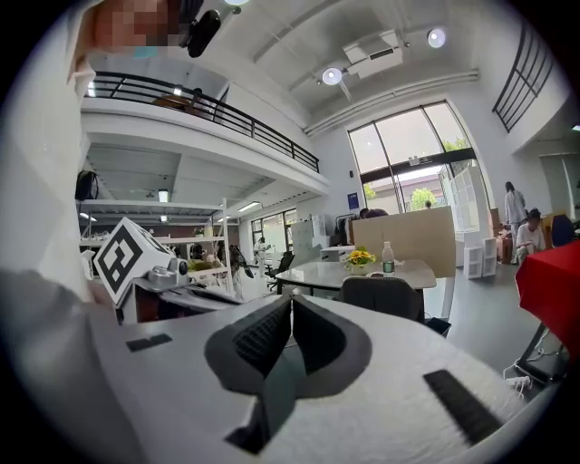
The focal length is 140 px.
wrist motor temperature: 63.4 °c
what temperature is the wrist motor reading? the wrist motor is reading 63.4 °c.
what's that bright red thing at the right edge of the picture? a red cloth draped over a table
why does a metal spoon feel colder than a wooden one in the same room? metal conducts heat away from your hand faster than wood does.
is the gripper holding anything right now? no, nothing
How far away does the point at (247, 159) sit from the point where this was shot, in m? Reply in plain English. The distance between the lens and the point at (247, 159) is 2.11 m.
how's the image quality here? it's bright with a strong fisheye look, dark corners and some softness in the details.
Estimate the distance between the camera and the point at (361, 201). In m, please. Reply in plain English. The depth of the point at (361, 201) is 3.66 m.
